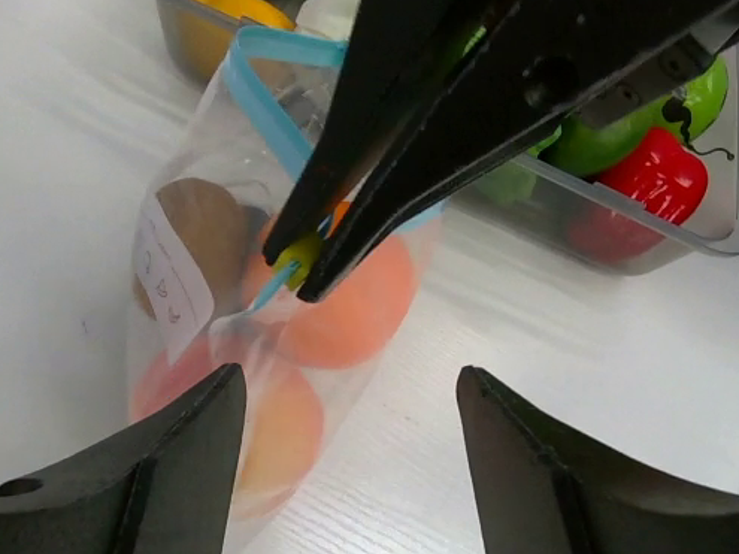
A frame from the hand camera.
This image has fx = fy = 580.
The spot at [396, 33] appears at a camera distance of 10 cm.
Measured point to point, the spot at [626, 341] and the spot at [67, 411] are 35 cm apart.
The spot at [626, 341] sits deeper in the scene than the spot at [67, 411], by 12 cm.
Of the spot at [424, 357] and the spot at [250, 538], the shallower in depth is the spot at [250, 538].
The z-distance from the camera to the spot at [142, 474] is 8 cm.
